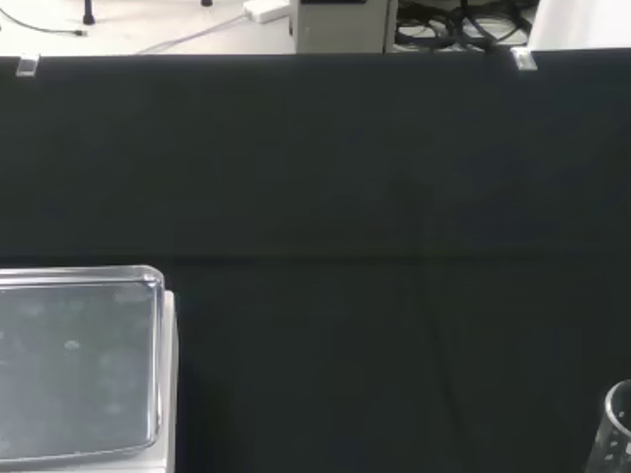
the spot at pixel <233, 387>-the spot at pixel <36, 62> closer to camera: the spot at pixel <233, 387>
